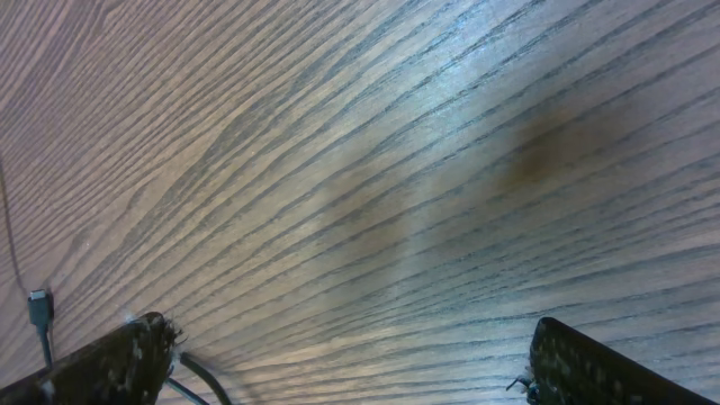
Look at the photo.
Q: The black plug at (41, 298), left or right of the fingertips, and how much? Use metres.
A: Looks like 0.241 metres left.
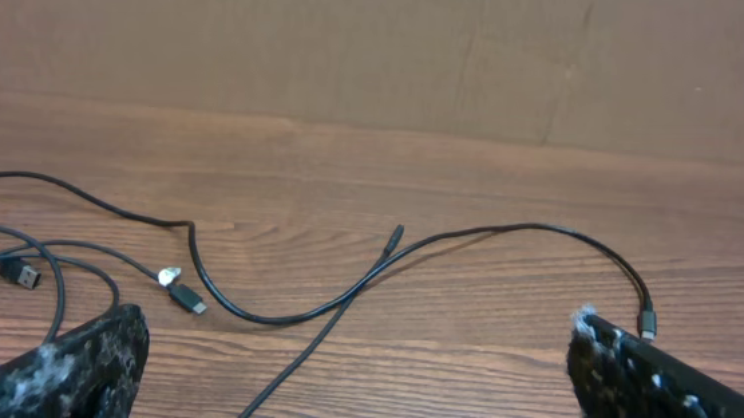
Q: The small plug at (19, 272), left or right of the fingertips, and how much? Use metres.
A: Looks like 0.241 metres left.
